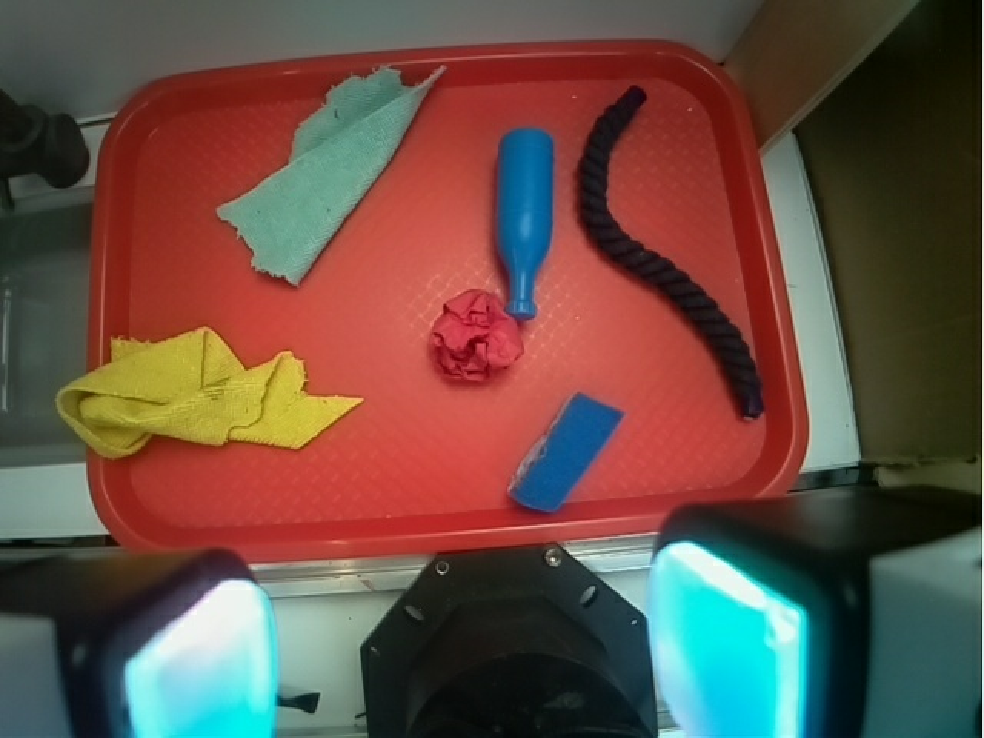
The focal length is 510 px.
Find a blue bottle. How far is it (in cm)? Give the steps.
Position in the image: (525, 208)
Opposite edges: (525, 128), (525, 319)
Size in the image = 319 - 128 = 191 px
True size ≈ 10.7 cm
Distance = focal length × true size / size in the image = 510 × 10.7 / 191 = 28.6 cm
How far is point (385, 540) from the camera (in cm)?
26.7
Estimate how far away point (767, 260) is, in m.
0.283
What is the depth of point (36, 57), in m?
0.272
